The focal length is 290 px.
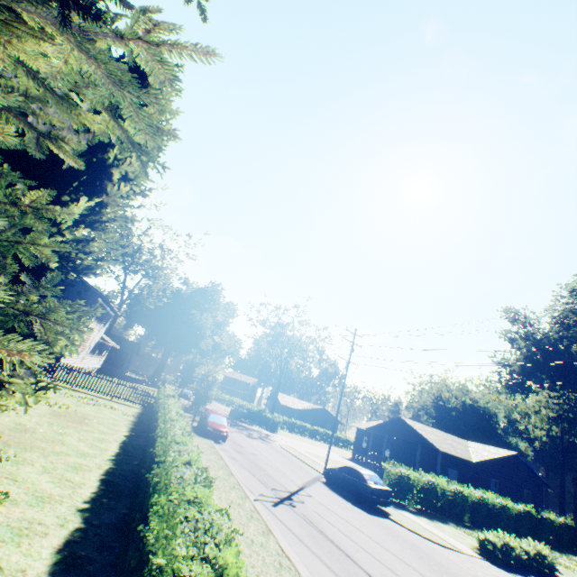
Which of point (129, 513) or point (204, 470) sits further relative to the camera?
point (129, 513)

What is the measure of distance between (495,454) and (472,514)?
10.0 meters

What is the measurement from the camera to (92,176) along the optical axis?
436 inches

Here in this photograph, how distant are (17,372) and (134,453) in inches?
217

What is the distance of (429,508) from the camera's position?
69.2 ft

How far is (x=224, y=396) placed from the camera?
75625mm

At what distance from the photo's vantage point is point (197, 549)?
12.4 feet

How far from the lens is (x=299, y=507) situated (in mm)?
12523

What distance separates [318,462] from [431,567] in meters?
18.0

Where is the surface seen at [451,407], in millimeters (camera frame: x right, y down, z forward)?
(34390, 25054, 60969)

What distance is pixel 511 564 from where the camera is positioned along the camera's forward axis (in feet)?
47.0

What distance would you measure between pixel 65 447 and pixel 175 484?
26.5 feet

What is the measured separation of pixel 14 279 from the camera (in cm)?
1016

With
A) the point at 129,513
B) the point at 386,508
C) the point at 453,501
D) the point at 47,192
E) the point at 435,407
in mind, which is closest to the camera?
the point at 47,192

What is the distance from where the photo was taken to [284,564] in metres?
7.25

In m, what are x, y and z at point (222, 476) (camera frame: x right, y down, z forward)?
(-2.94, 8.35, 12.82)

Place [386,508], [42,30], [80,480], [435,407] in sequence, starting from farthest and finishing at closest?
[435,407]
[386,508]
[80,480]
[42,30]

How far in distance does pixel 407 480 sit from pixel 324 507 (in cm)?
992

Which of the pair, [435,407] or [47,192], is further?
[435,407]

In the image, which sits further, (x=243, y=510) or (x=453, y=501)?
(x=453, y=501)

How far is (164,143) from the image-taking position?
14500mm

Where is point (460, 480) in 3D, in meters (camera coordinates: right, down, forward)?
(17.56, 19.68, 29.50)

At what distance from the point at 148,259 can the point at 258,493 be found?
1919 inches
